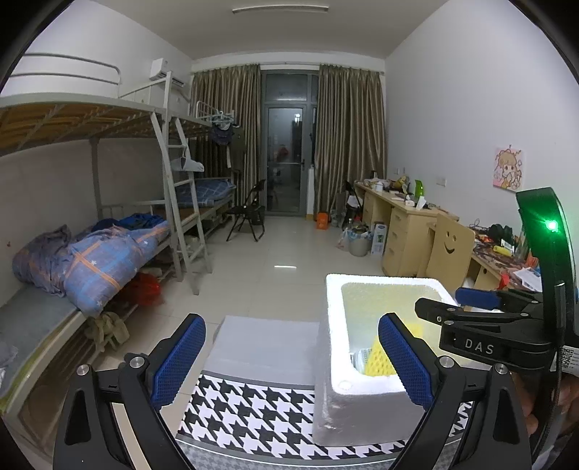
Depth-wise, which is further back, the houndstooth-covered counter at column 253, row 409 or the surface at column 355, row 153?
surface at column 355, row 153

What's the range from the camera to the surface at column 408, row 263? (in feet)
5.6

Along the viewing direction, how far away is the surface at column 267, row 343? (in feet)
1.2

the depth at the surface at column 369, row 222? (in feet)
8.5

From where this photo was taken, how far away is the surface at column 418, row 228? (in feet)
5.2

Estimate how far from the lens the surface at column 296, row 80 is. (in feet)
9.7

